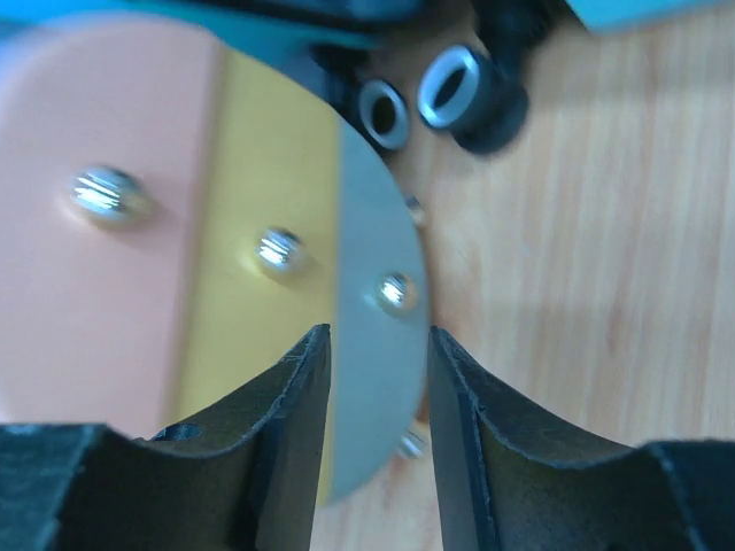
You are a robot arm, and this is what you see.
Input: What's the depth of pixel (673, 201) in this frame? Say it as you would aloud.
Output: twenty-four centimetres
Input: How far away from the viewer does pixel (350, 427) sit? Say it as you would aloud.
Output: twenty-three centimetres
Input: What's the distance between pixel (283, 462) and pixel (616, 338)? Say it as you would aloud.
Output: twenty-two centimetres
Input: What's the distance to pixel (616, 338) from the camera position? Say it as you would aloud.
Output: twenty-four centimetres
Input: Straight-line distance, pixel (377, 467) to pixel (673, 201)? Say it as you would aloud.
Output: nineteen centimetres
Input: Tell me how far it is between pixel (660, 216) and pixel (662, 251). Say it as you would aloud.
Output: two centimetres
Input: Checking: how far is pixel (377, 467) from my camera right now? Say it as you would aloud.
Output: twenty-three centimetres
Input: Report the depth value at pixel (660, 216). Say it as you would aloud.
Output: twenty-four centimetres
